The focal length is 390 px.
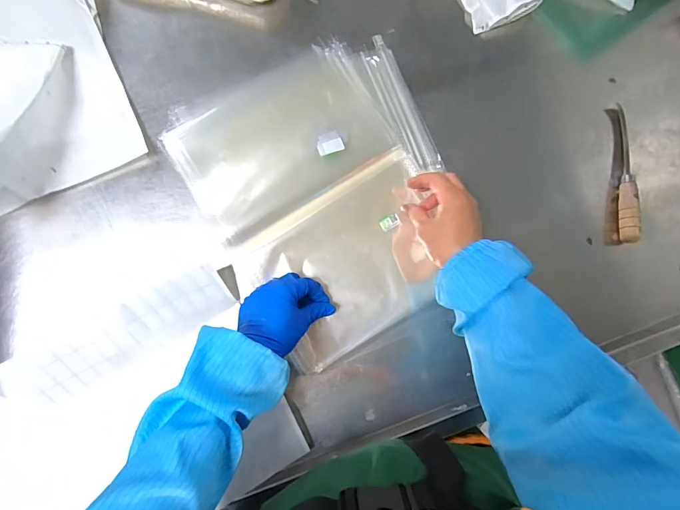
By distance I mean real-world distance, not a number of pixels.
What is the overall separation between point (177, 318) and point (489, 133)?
503 millimetres

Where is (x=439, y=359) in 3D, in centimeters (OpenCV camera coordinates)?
(13.3, 14.1, 52.7)

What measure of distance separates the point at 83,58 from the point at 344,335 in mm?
521

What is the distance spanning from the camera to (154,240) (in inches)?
20.38

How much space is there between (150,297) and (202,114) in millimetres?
250

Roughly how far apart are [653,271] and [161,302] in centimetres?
68.6

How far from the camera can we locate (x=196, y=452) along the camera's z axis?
1.110 feet

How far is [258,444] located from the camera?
47.9 cm

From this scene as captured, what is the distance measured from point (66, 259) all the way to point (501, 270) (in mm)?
531

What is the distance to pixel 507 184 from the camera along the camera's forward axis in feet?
1.848

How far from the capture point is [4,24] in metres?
0.514

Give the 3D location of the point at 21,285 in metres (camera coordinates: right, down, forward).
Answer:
(-0.405, 0.039, 0.501)

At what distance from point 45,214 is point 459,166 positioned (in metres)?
0.559

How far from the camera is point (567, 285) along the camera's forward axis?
553mm

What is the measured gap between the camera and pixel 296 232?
1.703ft

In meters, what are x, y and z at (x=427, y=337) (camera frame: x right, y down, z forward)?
(0.117, 0.110, 0.525)

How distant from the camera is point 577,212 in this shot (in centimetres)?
57.5

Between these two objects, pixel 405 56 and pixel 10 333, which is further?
pixel 405 56

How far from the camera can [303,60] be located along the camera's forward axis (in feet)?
1.815

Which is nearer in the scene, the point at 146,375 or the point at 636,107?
the point at 146,375

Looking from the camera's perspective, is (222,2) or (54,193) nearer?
(54,193)
